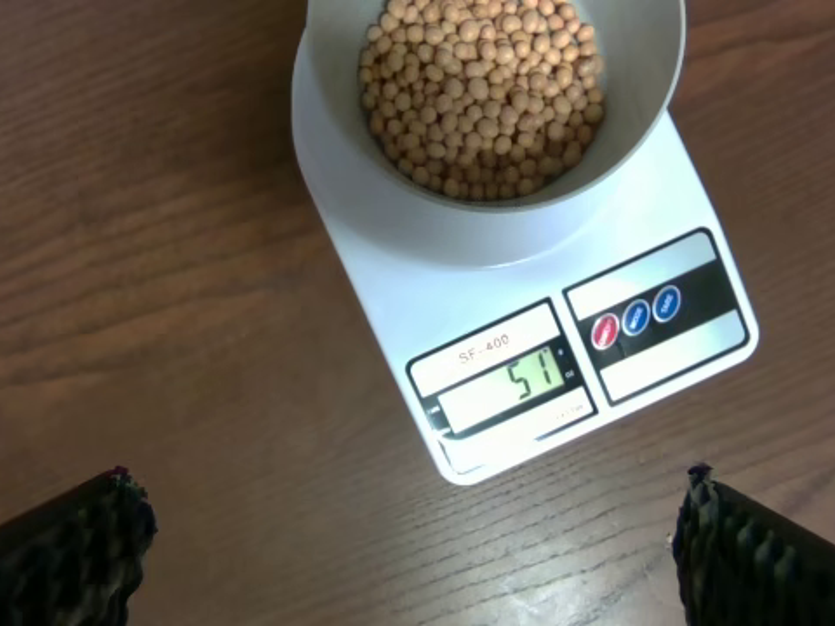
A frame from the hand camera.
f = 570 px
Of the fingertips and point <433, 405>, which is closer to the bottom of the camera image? The fingertips are nearer the bottom of the camera image than point <433, 405>.
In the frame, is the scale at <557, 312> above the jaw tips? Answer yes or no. Yes.
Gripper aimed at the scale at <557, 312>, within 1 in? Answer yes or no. No.
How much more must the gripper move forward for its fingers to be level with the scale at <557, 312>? About 15 cm, forward only.
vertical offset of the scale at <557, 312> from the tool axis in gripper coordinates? The gripper should go 3 cm down.
